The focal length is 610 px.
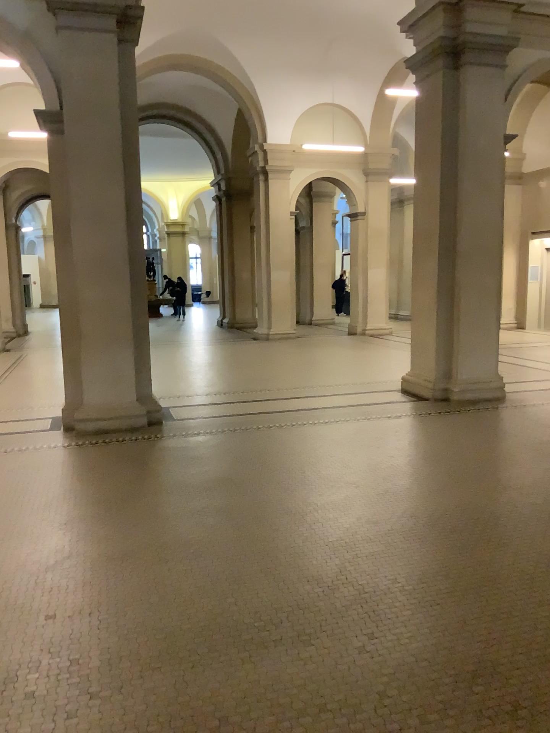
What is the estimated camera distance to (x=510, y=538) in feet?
11.5

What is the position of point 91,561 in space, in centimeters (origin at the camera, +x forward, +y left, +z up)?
(333, 100, -111)

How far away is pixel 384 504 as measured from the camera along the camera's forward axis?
160 inches

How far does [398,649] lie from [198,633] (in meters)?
0.85

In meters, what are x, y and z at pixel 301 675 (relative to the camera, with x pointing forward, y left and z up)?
(2.34, -0.10, -1.22)

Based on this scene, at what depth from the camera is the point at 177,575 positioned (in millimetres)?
3154

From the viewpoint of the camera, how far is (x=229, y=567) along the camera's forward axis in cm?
324

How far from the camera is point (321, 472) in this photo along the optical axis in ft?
15.5

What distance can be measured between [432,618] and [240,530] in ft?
4.46

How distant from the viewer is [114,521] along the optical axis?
152 inches

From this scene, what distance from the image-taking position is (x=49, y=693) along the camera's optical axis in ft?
7.46

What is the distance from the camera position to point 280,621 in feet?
8.89

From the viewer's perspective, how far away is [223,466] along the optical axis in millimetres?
4906

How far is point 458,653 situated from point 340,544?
1.09m

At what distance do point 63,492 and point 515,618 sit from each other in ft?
10.2

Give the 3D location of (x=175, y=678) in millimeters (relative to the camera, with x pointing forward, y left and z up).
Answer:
(2344, 382, -1235)
